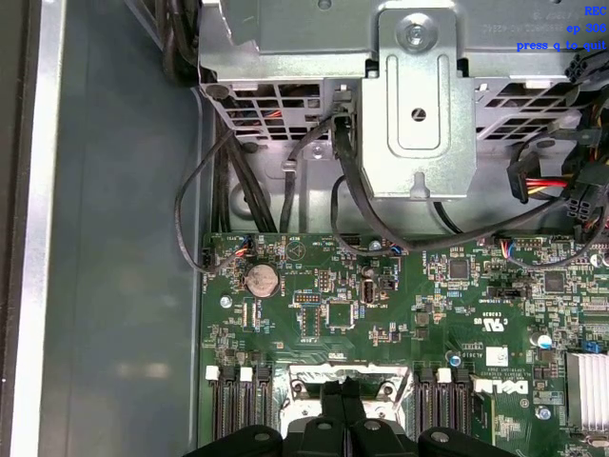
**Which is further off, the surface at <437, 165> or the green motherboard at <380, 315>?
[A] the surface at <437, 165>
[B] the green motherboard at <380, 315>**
B

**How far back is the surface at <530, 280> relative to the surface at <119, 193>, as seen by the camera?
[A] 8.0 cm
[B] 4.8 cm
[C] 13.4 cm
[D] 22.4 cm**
A

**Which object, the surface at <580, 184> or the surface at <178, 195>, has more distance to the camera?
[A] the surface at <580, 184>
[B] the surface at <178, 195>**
B

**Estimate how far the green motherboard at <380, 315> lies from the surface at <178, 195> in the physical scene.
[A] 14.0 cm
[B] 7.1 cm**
A

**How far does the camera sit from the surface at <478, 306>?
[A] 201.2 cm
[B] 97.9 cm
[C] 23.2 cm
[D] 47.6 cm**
C

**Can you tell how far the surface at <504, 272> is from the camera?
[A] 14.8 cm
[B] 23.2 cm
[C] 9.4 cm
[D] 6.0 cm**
B

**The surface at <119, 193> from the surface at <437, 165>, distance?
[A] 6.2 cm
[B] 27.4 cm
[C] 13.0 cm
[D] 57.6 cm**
C

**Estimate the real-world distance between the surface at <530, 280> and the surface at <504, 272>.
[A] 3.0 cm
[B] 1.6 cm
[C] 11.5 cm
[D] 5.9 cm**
B

